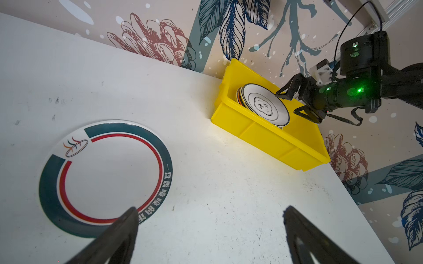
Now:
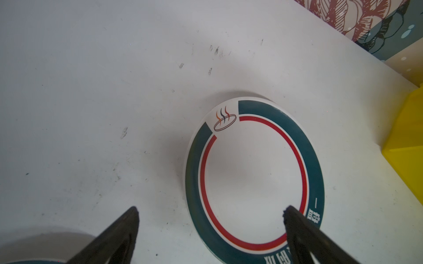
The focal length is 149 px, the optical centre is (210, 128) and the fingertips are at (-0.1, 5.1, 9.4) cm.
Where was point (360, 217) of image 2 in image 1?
[206, 162]
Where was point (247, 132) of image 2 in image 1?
[102, 147]
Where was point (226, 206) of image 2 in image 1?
[95, 203]
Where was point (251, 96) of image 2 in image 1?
[96, 121]
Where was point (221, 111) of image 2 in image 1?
[69, 141]
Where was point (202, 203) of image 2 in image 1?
[68, 212]
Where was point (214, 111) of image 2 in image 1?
[60, 144]
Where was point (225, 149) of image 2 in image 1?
[83, 166]
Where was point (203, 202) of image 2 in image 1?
[69, 211]
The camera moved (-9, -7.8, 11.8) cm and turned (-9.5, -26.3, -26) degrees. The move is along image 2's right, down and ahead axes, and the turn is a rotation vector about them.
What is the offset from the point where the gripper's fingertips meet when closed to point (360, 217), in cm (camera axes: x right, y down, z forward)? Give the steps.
Same point in image 1: (206, 162)
Lens distortion: small
With the camera's turn undone = (206, 162) rotated by (9.5, 26.3, 26) degrees = (265, 149)
Shift in x = 265 - 360 = -95 px
Pixels from centre = 265 - 210 = 55 px
Depth = (focal length * move right - pixels from centre * move ahead) / shift = (149 * (-9) - 55 * 11.8) / (-95) = (-1341 - 649) / (-95) = -1990 / (-95) = 20.9 cm
Right of the camera: about 21.1 cm
Down from the camera: about 11.7 cm
From the fingertips = (right, down, depth) - fingertips = (21.1, 11.7, 20.9) - (-0.1, 5.1, 9.4) = (21.2, 6.6, 11.5) cm
Between the fingers? no
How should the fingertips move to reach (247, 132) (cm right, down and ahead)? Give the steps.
Same point in image 1: (102, 147)
Lens distortion: small
With the camera's turn undone = (102, 147) rotated by (9.5, 26.3, 26) degrees = (189, 94)
Shift in x = 189 - 247 = -58 px
Pixels from centre = 189 - 210 = -21 px
Depth = (focal length * move right - pixels from centre * move ahead) / shift = (149 * (-9) - (-21) * 11.8) / (-58) = (-1341 - (-247.8)) / (-58) = -1093.2 / (-58) = 18.8 cm
Right of the camera = (x - centre x) * depth / focal length = (247 - 210) * 18.8 / 149 = 4.7 cm
Down from the camera = (y - centre y) * depth / focal length = (132 - 128) * 18.8 / 149 = 0.5 cm
From the fingertips = (right, down, depth) - fingertips = (4.7, 0.5, 18.8) - (-0.1, 5.1, 9.4) = (4.8, -4.6, 9.4) cm
Between the fingers? no
